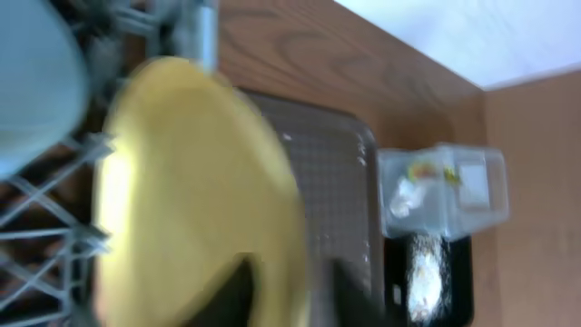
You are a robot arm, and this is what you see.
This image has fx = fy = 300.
<question>Is the spot at <91, 245> in excess of 10 centimetres from the lens?</question>
<answer>Yes</answer>
<question>Which of the spot at <58, 213> and the spot at <516, 270> is the camera farther from? Tell me briefly.</question>
<answer>Farther: the spot at <516, 270></answer>
<question>The spot at <24, 289> is how far from the camera (cm)? Tell me briefly.</question>
<answer>That's 18.5 centimetres.</answer>
<question>What's the spatial distance between the spot at <566, 247> and the spot at <15, 96> (cm)? Tell me briefly.</question>
<answer>I'd say 106.2 centimetres.</answer>
<question>Guess how far the spot at <566, 247> is from the lens. Give it in cm. Tell me briefly.</question>
<answer>Roughly 75.1 centimetres.</answer>
<question>What distance is there between the spot at <58, 213> and the spot at <516, 270> (cm)? Tell me briefly.</question>
<answer>Looks like 104.2 centimetres.</answer>
<question>depth of the spot at <15, 96>
Give it in cm. Tell me briefly.</question>
<answer>Somewhere near 13.1 centimetres.</answer>
